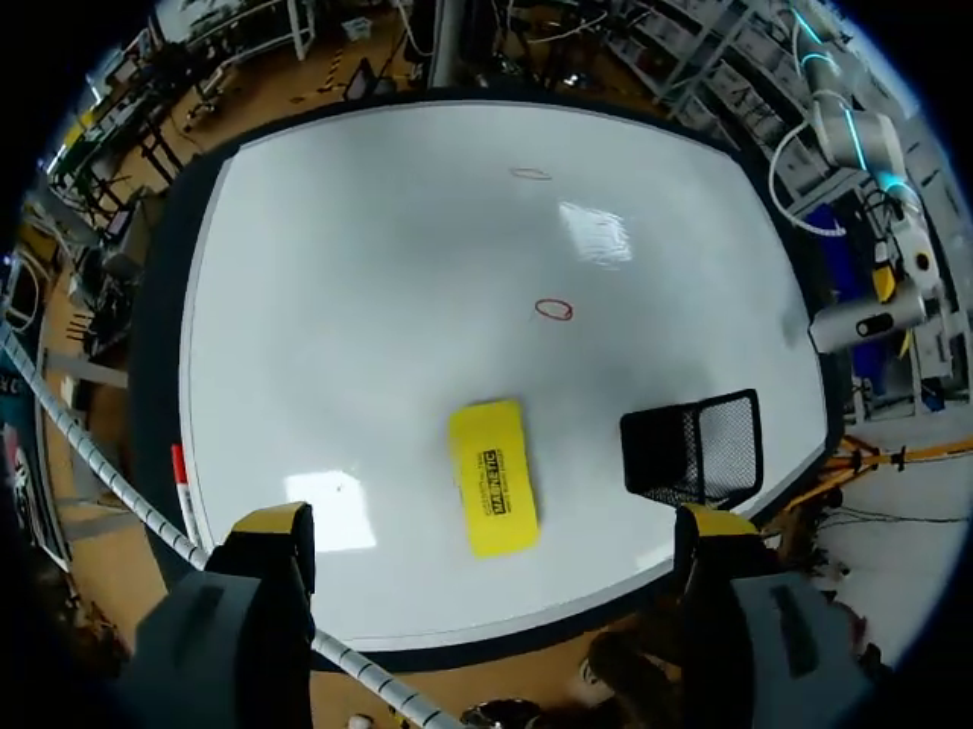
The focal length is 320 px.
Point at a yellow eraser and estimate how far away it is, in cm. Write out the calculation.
Location: (488, 447)
Edges: (459, 484), (528, 473)
Size in pixels = √((528 − 459)² + (484 − 473)²) = 70 px
True size ≈ 4.8 cm
Distance = focal length × true size ÷ size in pixels = 320 × 4.8 ÷ 70 = 21.9 cm
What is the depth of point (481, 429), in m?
0.21
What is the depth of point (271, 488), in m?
0.20
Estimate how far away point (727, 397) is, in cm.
17.2
